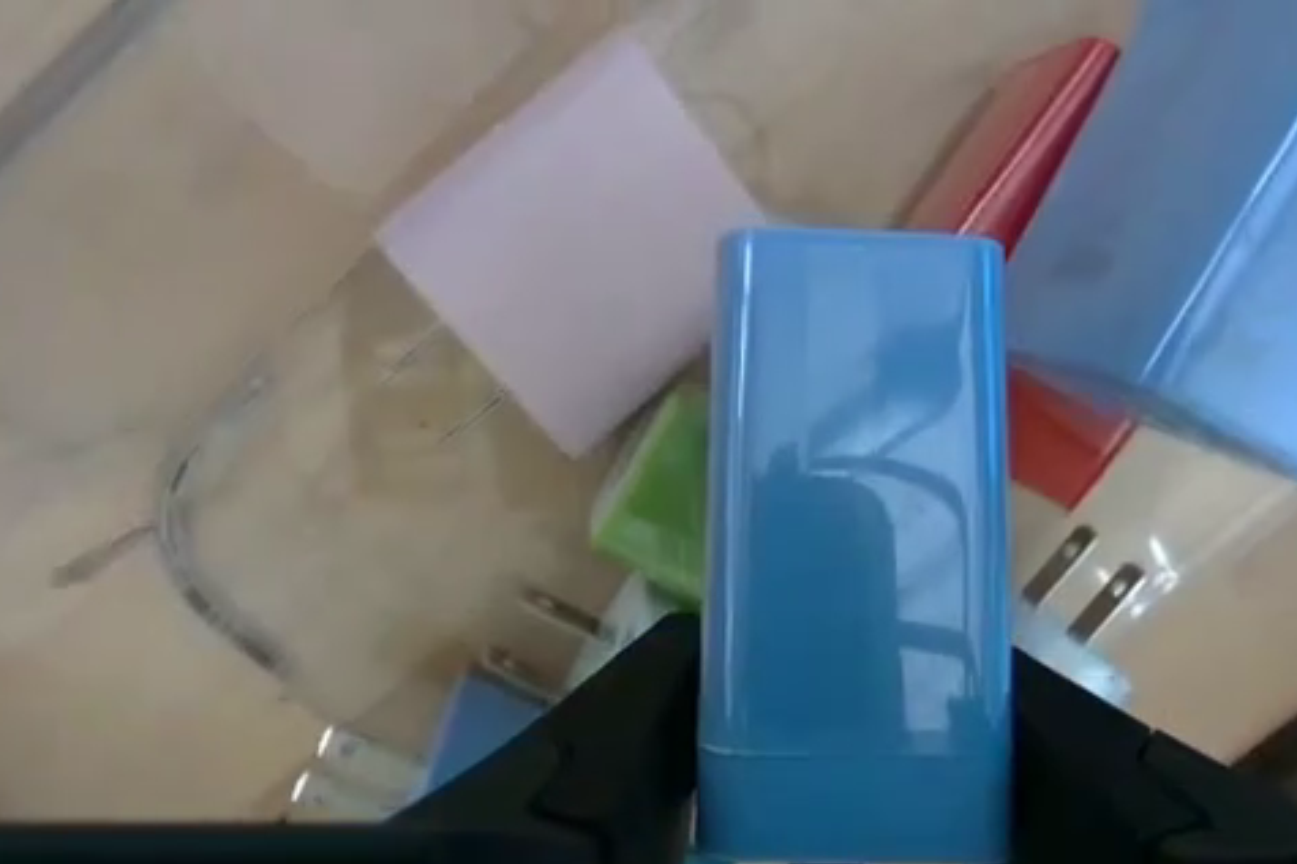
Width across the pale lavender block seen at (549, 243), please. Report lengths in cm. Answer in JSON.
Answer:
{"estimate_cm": 4.2}
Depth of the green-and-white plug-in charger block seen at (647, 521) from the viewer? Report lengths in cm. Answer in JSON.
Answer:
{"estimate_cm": 13.5}
